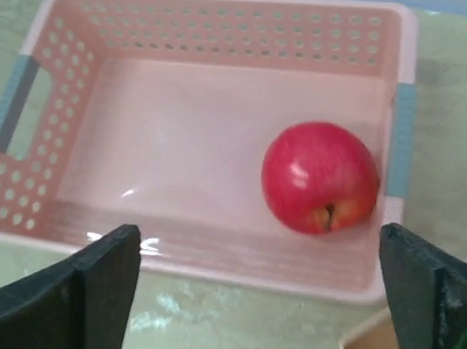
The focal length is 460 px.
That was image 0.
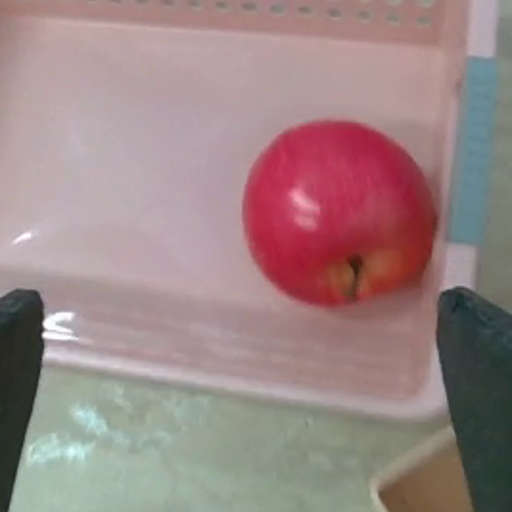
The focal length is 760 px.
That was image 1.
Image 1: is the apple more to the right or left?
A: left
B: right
B

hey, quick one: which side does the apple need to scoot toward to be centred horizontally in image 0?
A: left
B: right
A

